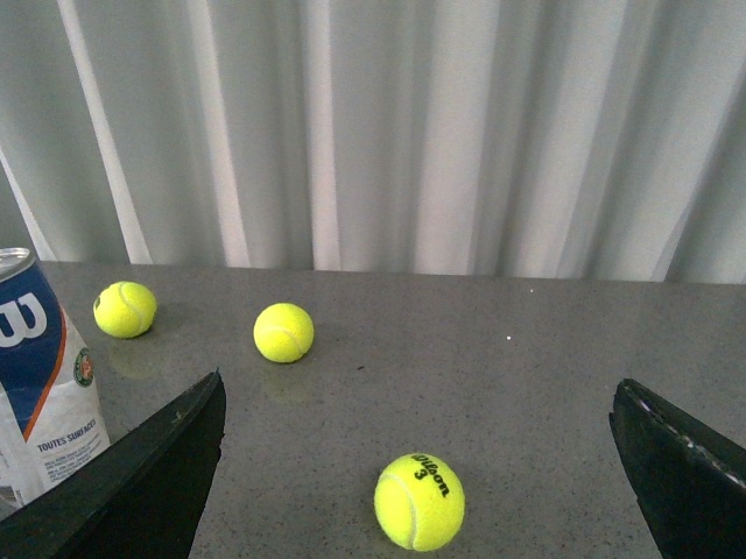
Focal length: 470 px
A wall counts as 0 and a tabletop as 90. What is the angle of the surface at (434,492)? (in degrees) 68 deg
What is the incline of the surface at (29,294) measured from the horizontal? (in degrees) 76 deg
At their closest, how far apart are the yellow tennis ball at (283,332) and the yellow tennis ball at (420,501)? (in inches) 8 in
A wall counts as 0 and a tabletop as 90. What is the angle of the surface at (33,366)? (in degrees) 2 deg
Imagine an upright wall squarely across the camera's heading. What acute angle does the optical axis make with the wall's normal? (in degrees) 29 deg
